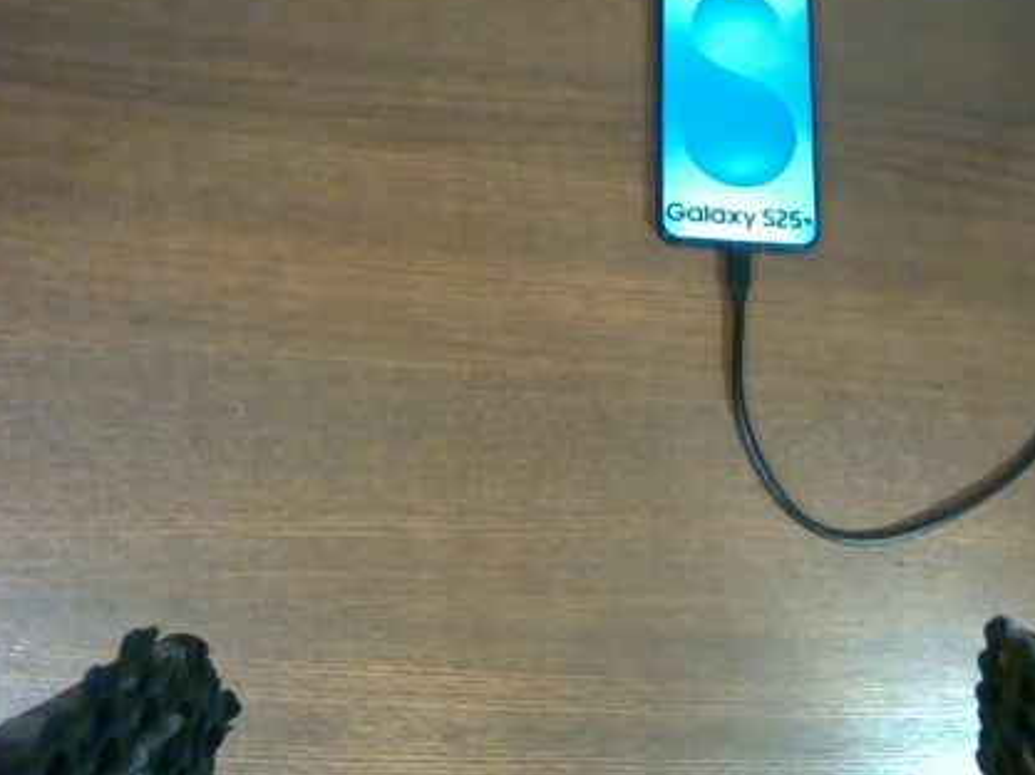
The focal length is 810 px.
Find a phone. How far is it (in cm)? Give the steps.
Pixel: (740, 182)
Endpoints: (661, 96), (812, 96)
Apparent size = 812 - 661 = 151 px
Real size: about 7.3 cm
Distance = focal length * real size / apparent size = 810 * 7.3 / 151 = 39.2 cm
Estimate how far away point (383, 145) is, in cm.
35.6
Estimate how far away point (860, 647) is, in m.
0.35
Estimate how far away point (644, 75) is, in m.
0.38
